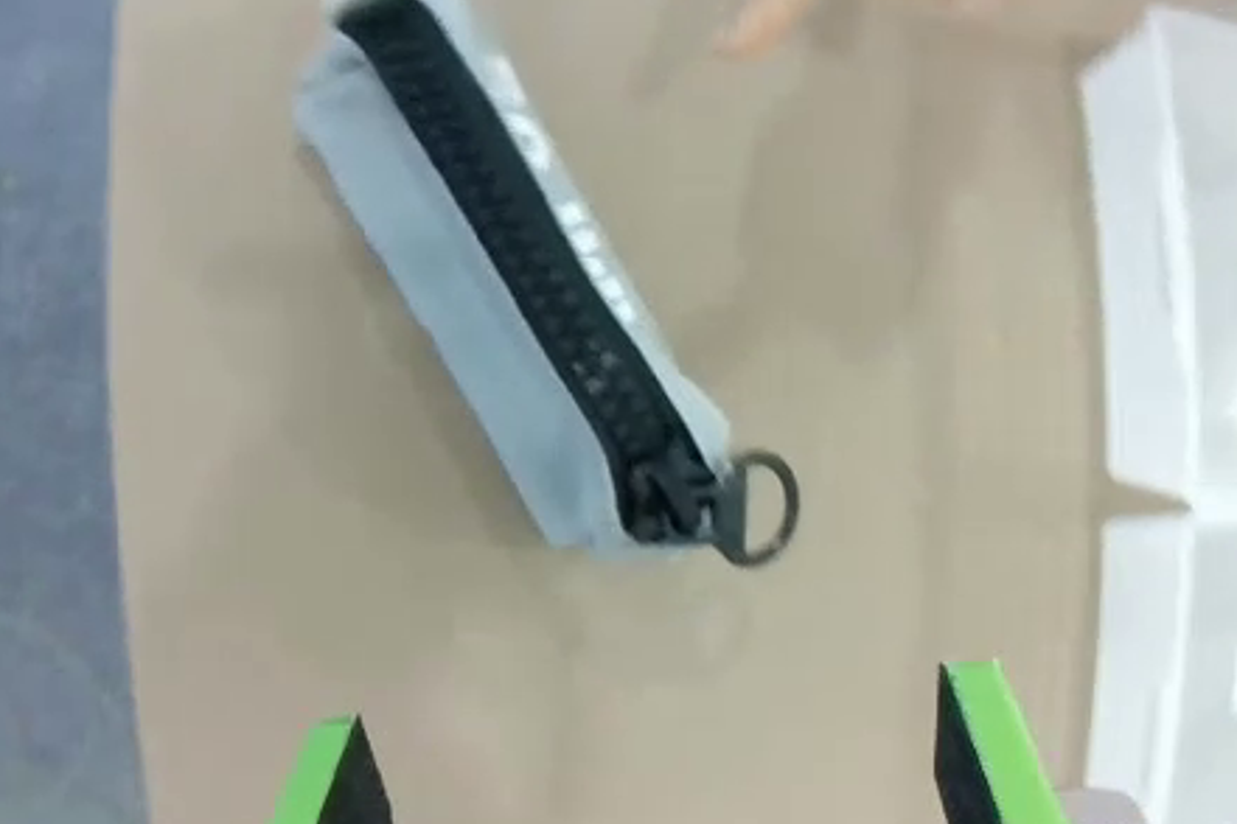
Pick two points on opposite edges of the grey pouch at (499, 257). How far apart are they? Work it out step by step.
Actual size ≈ 21.5 cm
Edge pixels: (331, 12), (694, 542)
Apparent size = √((694 − 331)² + (542 − 12)²) = 642 px
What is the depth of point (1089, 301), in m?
0.430
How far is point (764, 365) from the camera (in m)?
0.412
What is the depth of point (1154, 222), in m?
0.378
